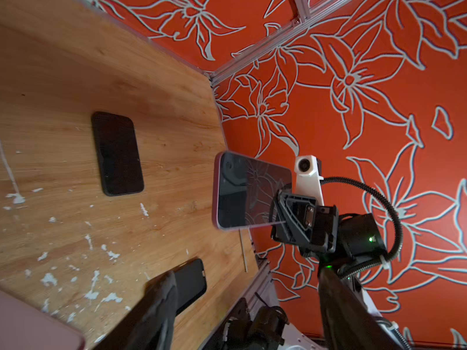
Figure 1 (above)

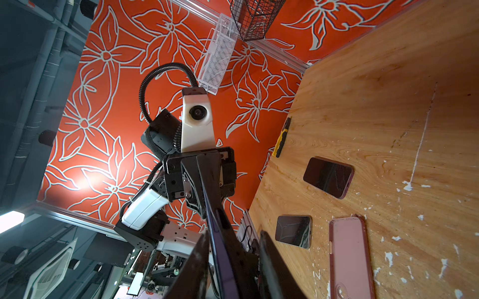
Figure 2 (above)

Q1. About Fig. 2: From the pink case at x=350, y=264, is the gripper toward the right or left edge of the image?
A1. left

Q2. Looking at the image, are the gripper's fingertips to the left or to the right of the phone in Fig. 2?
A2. left

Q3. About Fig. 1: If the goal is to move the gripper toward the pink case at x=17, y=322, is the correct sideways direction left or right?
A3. left

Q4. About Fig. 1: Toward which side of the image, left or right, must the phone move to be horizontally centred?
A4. right

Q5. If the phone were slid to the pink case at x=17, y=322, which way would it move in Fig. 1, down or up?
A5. down

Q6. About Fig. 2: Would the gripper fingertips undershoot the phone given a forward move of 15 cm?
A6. Yes.

